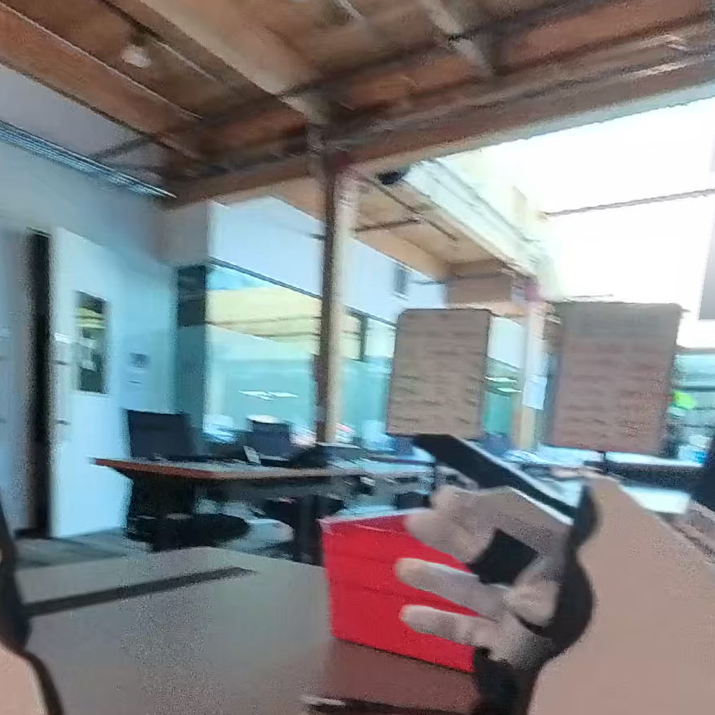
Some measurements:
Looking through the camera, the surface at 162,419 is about 341.2 centimeters away.
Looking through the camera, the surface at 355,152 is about 541.3 centimeters away.
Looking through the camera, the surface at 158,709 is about 35.8 centimeters away.
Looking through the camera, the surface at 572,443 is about 155.6 centimeters away.
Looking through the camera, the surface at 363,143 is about 541.4 centimeters away.
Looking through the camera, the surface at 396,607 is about 50.5 centimeters away.
